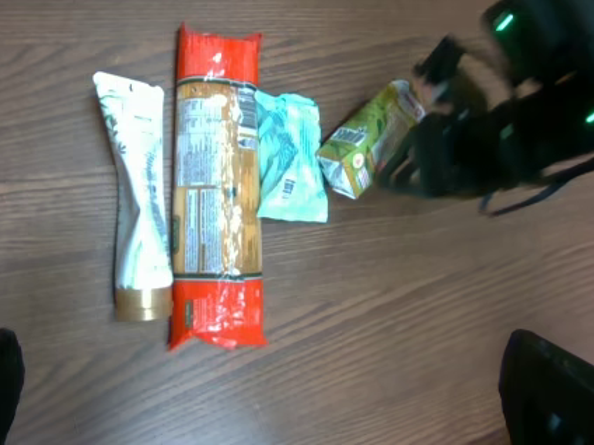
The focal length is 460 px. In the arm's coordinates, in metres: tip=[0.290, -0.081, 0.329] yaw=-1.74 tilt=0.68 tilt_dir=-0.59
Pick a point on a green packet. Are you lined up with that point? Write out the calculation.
Green packet: pixel (356, 151)
Going straight down, the gripper lands at: (138, 286)
Offset right in the picture ≈ 0.203 m
Offset up in the picture ≈ 0.131 m
Picture right, in the arm's axes = (cos(yaw), sin(yaw)) = (cos(-1.74), sin(-1.74)) = (-0.168, -0.986)
Picture up, in the arm's axes = (-sin(yaw), cos(yaw)) = (0.986, -0.168)
Move = offset right × picture right + offset up × picture up = 0.203 × (-0.168, -0.986) + 0.131 × (0.986, -0.168) = (0.095, -0.222) m
New position = tip + move = (0.290, -0.081) + (0.095, -0.222) = (0.385, -0.303) m
Distance to move = √(0.095² + (-0.222)²) = 0.241 m
Lined up (within 0.02 m)? 0.241 ≥ 0.02, so no
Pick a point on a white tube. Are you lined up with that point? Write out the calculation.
White tube: pixel (132, 101)
Going straight down, the gripper lands at: (138, 286)
Offset right in the picture ≈ -0.013 m
Offset up in the picture ≈ 0.159 m
Picture right, in the arm's axes = (cos(yaw), sin(yaw)) = (cos(-1.74), sin(-1.74)) = (-0.168, -0.986)
Picture up, in the arm's axes = (-sin(yaw), cos(yaw)) = (0.986, -0.168)
Move = offset right × picture right + offset up × picture up = -0.013 × (-0.168, -0.986) + 0.159 × (0.986, -0.168) = (0.159, -0.014) m
New position = tip + move = (0.290, -0.081) + (0.159, -0.014) = (0.449, -0.095) m
Distance to move = √(0.159² + (-0.014)²) = 0.160 m
Lined up (within 0.02 m)? 0.160 ≥ 0.02, so no
